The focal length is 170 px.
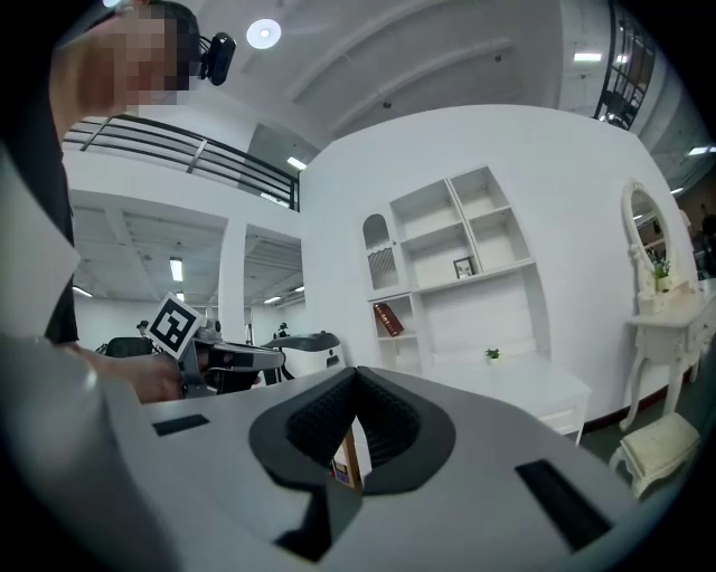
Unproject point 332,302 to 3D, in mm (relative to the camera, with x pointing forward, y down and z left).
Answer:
(1737, 181, 258)

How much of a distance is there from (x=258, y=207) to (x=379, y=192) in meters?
1.528

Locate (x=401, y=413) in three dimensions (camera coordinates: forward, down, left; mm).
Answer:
(65, 59, -20)

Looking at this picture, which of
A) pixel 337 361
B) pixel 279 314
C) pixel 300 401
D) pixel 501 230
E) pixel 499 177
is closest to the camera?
pixel 300 401

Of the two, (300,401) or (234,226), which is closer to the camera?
(300,401)

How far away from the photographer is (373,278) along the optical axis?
3.667ft

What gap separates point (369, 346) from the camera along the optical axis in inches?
55.77

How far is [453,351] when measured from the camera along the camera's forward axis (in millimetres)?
1004

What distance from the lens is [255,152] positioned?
3124 mm

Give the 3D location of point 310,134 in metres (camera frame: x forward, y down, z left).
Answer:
(3.190, -3.606, 1.131)

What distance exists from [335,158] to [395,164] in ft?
3.573

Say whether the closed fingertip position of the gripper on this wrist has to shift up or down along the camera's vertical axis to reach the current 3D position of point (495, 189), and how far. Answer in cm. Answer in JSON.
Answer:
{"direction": "up", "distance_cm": 63.3}

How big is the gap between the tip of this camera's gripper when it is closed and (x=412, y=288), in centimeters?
94.4

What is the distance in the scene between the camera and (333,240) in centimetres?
181.5

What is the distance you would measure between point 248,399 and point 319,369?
127.5 centimetres

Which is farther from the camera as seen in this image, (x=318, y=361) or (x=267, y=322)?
(x=267, y=322)

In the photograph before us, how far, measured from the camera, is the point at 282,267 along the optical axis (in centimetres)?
354.3

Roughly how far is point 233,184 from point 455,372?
3.288m

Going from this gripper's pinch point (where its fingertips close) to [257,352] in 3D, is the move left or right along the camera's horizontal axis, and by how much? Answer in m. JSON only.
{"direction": "left", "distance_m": 0.125}

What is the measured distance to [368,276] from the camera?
1.129 meters

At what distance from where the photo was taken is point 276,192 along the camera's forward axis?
8.266 feet

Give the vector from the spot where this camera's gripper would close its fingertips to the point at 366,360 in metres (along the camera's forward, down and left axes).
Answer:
(1.315, 0.615, -0.083)

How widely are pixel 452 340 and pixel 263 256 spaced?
3.142m

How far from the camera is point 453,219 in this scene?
1.076 metres

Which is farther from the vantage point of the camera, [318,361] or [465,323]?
[318,361]

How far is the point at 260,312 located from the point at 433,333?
21.346 feet

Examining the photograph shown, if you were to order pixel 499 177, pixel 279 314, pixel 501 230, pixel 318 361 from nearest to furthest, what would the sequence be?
pixel 499 177, pixel 501 230, pixel 318 361, pixel 279 314
